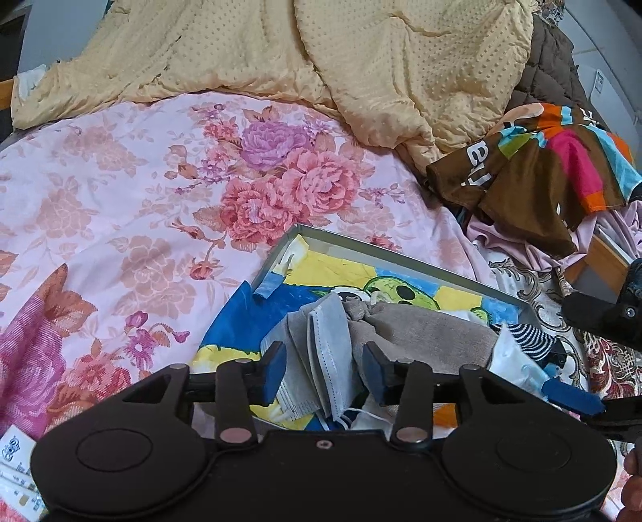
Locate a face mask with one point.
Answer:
(321, 353)

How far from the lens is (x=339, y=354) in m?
0.208

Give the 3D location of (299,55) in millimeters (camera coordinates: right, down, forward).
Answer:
(-57, -501, 543)

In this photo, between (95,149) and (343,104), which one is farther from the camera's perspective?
(343,104)

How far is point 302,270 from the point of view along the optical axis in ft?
1.145

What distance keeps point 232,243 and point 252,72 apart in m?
0.371

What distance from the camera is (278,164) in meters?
0.470

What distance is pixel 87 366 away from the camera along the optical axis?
6.50 inches

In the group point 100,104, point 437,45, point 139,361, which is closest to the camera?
point 139,361

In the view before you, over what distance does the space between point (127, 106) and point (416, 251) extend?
570 millimetres

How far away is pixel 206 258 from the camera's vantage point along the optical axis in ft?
1.031

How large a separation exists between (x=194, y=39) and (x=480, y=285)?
72.6 centimetres

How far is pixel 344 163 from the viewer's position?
52.0 cm

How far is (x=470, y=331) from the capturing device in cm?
21.1

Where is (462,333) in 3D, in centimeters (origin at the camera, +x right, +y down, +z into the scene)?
(10.6, 4.4, 21.2)

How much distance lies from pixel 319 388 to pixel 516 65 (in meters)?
0.777

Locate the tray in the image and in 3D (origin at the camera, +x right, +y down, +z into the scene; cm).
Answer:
[401, 257], at (9.7, -2.5, 37.0)

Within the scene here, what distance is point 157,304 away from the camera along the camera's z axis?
23.6cm
